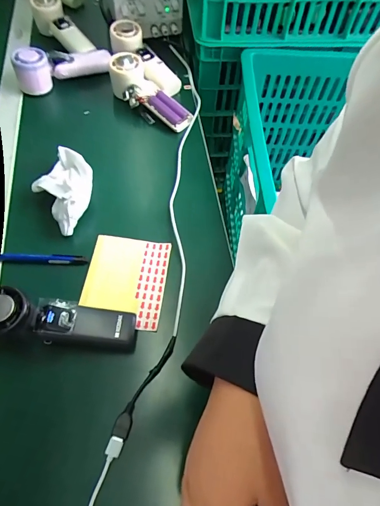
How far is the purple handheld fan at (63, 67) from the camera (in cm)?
60.2
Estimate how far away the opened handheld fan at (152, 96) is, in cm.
57.6
